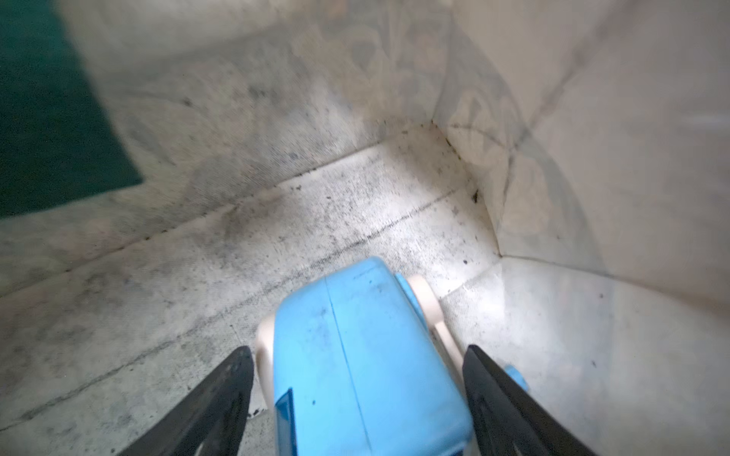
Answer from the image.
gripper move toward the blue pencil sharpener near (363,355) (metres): right: 0.001, up: 0.006, forward: 0.001
